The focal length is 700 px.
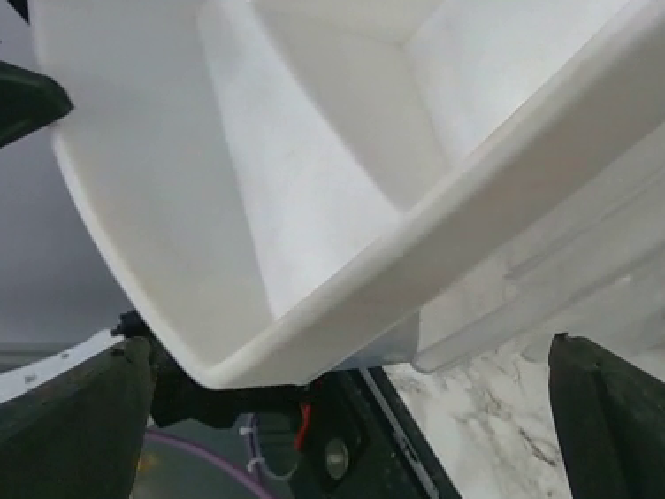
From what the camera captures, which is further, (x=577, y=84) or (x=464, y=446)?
(x=464, y=446)

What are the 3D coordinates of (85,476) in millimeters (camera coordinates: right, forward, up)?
(-41, 116, -38)

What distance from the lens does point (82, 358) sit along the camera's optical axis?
48.9 cm

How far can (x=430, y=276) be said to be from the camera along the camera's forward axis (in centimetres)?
14.2

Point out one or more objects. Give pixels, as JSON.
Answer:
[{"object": "tilted top tray", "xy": [349, 349]}]

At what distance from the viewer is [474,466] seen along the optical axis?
41.7cm

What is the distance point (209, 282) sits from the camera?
0.721 feet

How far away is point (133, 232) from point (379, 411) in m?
0.320

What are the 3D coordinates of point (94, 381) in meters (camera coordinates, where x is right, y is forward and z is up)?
(-0.041, 0.121, -0.023)

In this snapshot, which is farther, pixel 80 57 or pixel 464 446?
pixel 464 446

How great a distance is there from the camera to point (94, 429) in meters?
0.120

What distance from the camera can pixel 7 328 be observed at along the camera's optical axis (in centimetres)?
79.2

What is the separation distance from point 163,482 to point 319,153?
0.707 meters

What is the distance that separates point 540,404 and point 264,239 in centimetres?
22.4

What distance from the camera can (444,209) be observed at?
0.122m

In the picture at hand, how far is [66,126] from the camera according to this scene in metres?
0.225

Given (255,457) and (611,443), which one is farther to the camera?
(255,457)
